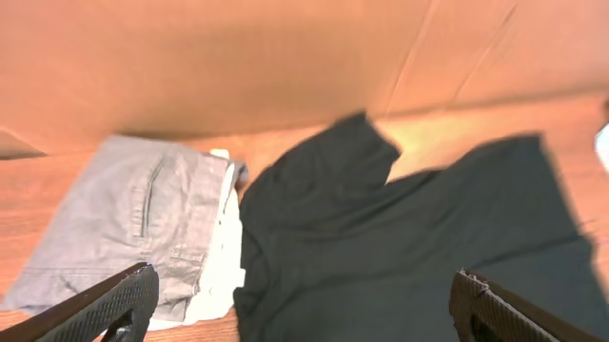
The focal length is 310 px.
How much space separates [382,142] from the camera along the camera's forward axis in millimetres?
614

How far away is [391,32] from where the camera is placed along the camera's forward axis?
0.440 meters

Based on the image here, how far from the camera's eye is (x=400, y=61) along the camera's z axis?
49.7cm

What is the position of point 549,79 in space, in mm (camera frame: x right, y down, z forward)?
(486, -185, 609)

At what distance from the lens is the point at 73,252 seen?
415mm

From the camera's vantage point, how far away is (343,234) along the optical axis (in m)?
0.536

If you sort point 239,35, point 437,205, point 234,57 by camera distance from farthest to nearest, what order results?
point 437,205 → point 234,57 → point 239,35

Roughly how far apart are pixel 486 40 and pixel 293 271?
1.586 ft

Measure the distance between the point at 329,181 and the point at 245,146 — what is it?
179 millimetres

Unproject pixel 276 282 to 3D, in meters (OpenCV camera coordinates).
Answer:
(-0.048, 0.181, 0.503)

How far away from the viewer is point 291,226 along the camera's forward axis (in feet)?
1.779

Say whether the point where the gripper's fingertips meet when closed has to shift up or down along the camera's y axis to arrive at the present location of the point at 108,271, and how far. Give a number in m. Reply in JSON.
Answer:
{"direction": "down", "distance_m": 0.097}

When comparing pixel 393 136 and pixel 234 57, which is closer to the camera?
pixel 234 57

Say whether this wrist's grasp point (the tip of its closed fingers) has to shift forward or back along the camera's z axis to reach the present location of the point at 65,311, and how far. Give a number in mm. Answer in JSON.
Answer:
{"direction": "back", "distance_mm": 32}

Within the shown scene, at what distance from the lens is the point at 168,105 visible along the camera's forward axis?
1.679 ft

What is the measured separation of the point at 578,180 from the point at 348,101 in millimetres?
462

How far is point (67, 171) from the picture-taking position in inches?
23.10

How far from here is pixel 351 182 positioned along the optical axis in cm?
57.6

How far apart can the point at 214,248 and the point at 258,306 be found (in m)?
0.117

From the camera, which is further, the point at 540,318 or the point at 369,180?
the point at 369,180

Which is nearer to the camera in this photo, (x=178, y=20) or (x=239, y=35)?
(x=178, y=20)

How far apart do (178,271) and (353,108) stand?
1.345ft

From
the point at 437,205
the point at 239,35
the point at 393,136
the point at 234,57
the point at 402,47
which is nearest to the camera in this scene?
the point at 239,35

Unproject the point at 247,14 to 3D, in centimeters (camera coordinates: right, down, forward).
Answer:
(-7.1, -19.4, 37.9)

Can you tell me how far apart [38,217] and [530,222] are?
0.881 metres

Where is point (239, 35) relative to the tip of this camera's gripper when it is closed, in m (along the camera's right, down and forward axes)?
(-0.086, -0.213, 0.309)

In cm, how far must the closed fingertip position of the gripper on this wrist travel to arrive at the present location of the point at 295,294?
43.2
